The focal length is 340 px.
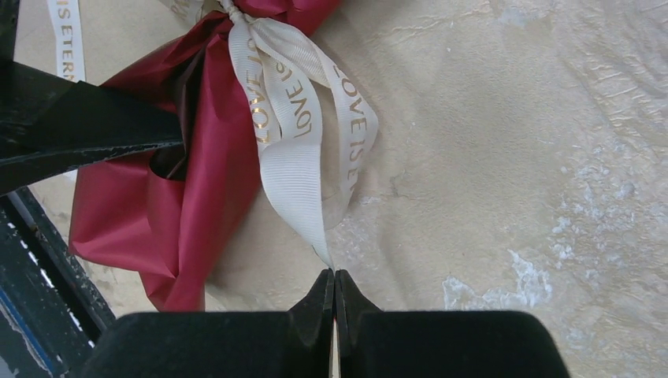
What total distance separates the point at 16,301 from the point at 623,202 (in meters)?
0.466

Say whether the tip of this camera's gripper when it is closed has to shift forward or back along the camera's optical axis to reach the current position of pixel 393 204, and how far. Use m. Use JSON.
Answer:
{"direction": "forward", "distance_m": 0.052}

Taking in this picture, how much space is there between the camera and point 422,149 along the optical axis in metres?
0.188

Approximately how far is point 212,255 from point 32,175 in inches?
3.37

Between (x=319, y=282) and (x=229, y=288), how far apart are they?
14.5cm

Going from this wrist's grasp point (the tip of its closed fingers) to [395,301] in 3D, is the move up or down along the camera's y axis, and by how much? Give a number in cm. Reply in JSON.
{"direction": "down", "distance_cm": 3.0}

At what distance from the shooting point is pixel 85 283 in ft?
0.947

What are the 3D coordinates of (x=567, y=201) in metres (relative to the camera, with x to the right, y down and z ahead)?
(0.115, 0.004, 0.171)

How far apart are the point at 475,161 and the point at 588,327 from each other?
4.16 inches

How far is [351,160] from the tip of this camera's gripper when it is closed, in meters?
0.061

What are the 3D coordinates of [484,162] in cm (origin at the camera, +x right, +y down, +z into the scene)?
(7.6, -1.6, 18.0)

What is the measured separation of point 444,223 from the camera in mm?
191

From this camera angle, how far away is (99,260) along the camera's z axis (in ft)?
0.637

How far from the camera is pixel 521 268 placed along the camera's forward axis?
0.601ft

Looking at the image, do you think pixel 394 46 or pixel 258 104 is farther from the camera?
pixel 394 46

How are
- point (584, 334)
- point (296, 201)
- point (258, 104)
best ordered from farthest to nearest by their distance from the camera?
point (584, 334) → point (258, 104) → point (296, 201)

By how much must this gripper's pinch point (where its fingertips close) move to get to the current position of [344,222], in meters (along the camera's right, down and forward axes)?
(0.005, -0.018, 0.062)

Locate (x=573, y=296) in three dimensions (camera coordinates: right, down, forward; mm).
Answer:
(123, 54, 178)

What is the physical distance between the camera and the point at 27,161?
11.8 cm

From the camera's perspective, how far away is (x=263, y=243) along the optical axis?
0.228 meters

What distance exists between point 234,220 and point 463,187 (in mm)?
128

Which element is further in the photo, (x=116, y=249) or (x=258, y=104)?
(x=116, y=249)

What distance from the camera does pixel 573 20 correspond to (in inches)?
6.21

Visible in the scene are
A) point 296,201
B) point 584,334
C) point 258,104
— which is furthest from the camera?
point 584,334

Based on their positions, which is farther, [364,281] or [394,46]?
[364,281]

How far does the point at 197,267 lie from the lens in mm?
180

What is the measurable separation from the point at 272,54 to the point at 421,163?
9.5cm
